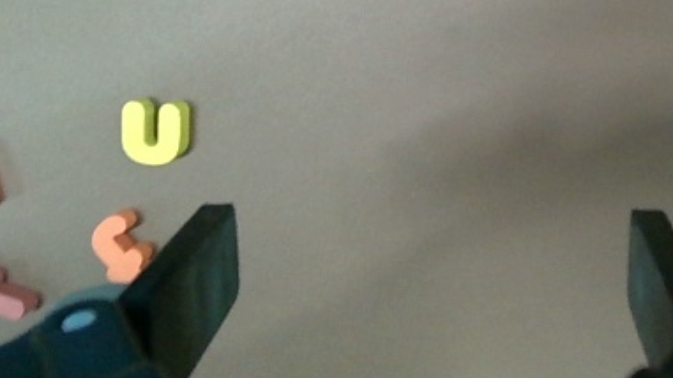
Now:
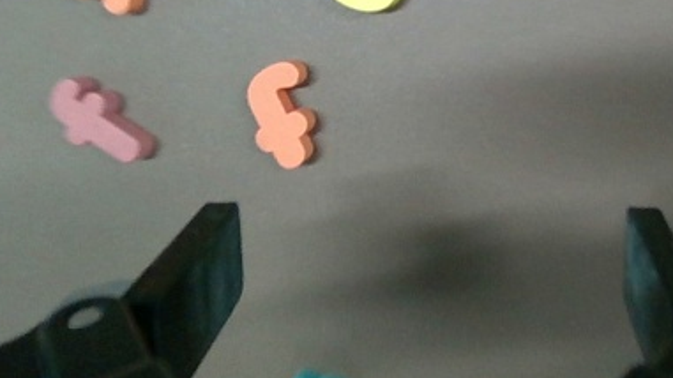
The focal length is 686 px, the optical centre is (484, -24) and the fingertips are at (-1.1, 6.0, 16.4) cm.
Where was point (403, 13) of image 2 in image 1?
[192, 155]
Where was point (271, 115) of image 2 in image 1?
[113, 257]
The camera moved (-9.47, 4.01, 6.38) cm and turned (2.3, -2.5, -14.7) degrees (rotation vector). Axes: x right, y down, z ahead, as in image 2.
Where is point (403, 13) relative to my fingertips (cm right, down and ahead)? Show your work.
Same point in image 1: (192, 155)
Lens distortion: small
Without the rotation = (192, 155) rotated by (-2.3, 2.5, 14.7) degrees = (185, 105)
Parallax in x = 185 - 403 = -218 px
Pixels from centre = 185 - 484 = -299 px
Depth = (focal length * move right - pixels from centre * move ahead) / parallax = (686 * (-9.47) - (-299) * 6.38) / (-218) = (-6496.42 - (-1907.62)) / (-218) = -4588.8 / (-218) = 21.0 cm
Right of the camera = (x - centre x) * depth / focal length = (403 - 484) * 21.0 / 686 = -2.5 cm
Down from the camera = (y - centre y) * depth / focal length = (13 - (-24)) * 21.0 / 686 = 1.1 cm
From the fingertips = (right, down, depth) - fingertips = (-2.5, 1.1, 21.0) - (-1.1, 6.0, 16.4) = (-1.4, -4.9, 4.6) cm
Would closing now pinch that exact spot? no
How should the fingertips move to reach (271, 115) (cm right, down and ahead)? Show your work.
Same point in image 1: (113, 257)
Lens distortion: small
Without the rotation = (113, 257) rotated by (-2.3, 2.5, 14.7) degrees = (84, 183)
Parallax in x = 84 - 271 = -187 px
Pixels from centre = 84 - 484 = -400 px
Depth = (focal length * move right - pixels from centre * move ahead) / parallax = (686 * (-9.47) - (-400) * 6.38) / (-187) = (-6496.42 - (-2552)) / (-187) = -3944.42 / (-187) = 21.1 cm
Right of the camera = (x - centre x) * depth / focal length = (271 - 484) * 21.1 / 686 = -6.6 cm
Down from the camera = (y - centre y) * depth / focal length = (115 - (-24)) * 21.1 / 686 = 4.3 cm
From the fingertips = (right, down, depth) - fingertips = (-6.6, 4.3, 21.1) - (-1.1, 6.0, 16.4) = (-5.5, -1.7, 4.7) cm
Would closing now pinch that exact spot? no
